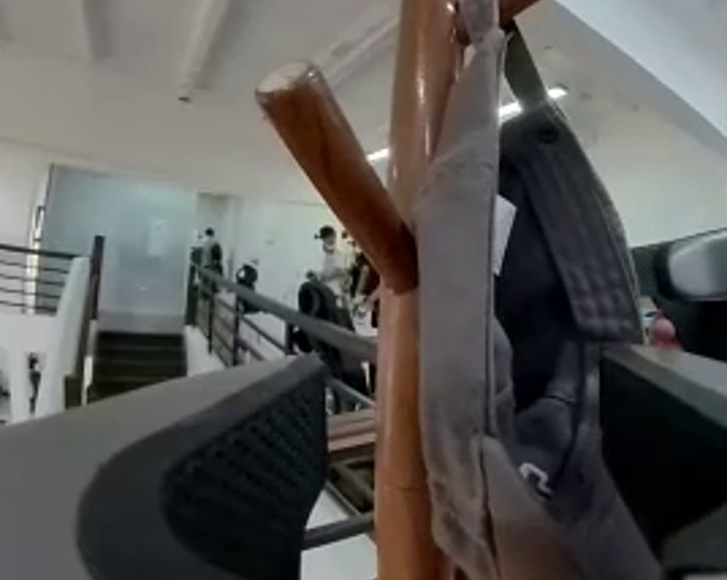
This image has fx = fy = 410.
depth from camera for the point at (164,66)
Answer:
About 14.1 ft
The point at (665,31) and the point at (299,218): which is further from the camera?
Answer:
The point at (299,218)
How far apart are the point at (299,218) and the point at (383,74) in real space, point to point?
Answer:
About 8.6 ft
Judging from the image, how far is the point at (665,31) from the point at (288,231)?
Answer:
About 17.0 ft
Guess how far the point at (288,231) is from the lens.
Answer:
About 19.2 ft
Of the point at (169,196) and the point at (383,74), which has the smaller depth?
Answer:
The point at (383,74)
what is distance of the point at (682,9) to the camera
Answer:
About 4.8 ft
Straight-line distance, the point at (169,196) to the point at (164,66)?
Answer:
About 5.7 ft
